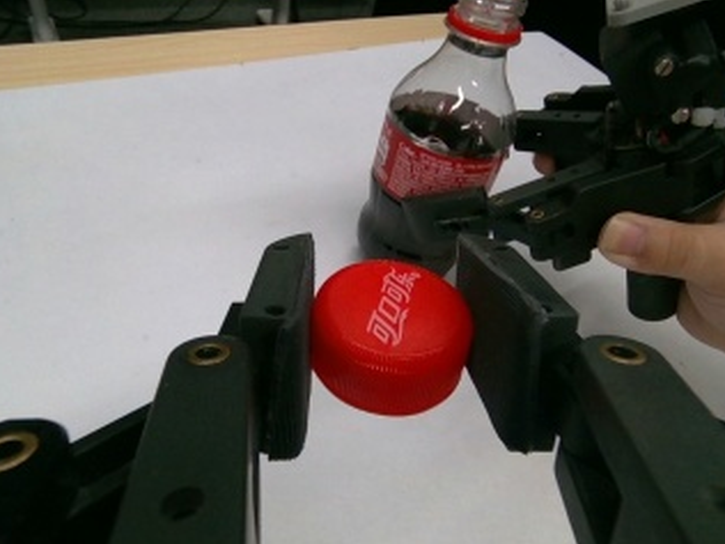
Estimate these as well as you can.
Comparing how far the point at (63, 205) and the point at (120, 430) are from the camera, the nearer is the point at (120, 430).
The distance from the camera to the point at (421, 127) is 21.8 centimetres.
Measured point to point, the point at (42, 200) and the point at (657, 198) are 30.4 centimetres apart.
The point at (657, 198) appears at a camera distance of 18.9 centimetres.
The point at (120, 430) and the point at (597, 345) sit about 7.1 centimetres from each other.
The point at (63, 205) lies at a distance from the point at (421, 127) of about 20.5 centimetres.
The depth of the point at (597, 345) is 7.5 centimetres.
